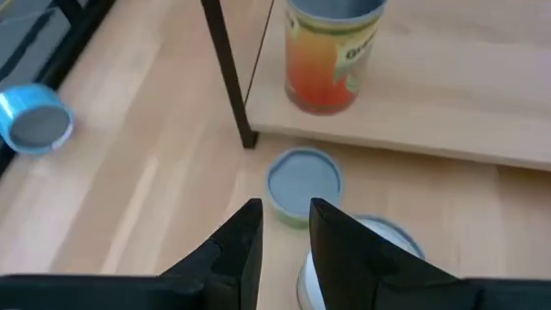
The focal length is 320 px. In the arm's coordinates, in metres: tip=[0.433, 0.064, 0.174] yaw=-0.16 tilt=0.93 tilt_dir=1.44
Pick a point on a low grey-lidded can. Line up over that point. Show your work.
Low grey-lidded can: pixel (303, 182)
Going straight down, the gripper lands at: (280, 298)
Gap right in the picture ≈ 0.023 m
Gap up in the picture ≈ 0.087 m
Picture right, in the arm's axes = (cos(yaw), sin(yaw)) = (cos(-0.16), sin(-0.16)) = (0.987, -0.159)
Picture up, in the arm's axes = (-sin(yaw), cos(yaw)) = (0.159, 0.987)
Move = gap right · picture right + gap up · picture up = 0.023 · (0.987, -0.159) + 0.087 · (0.159, 0.987) = (0.037, 0.082) m
Goal = tip + move = (0.433, 0.064) + (0.037, 0.082) = (0.470, 0.146) m
Distance to move = √(0.037² + 0.082²) = 0.090 m
Lined up already (within 0.02 m)? 0.090 ≥ 0.02, so no
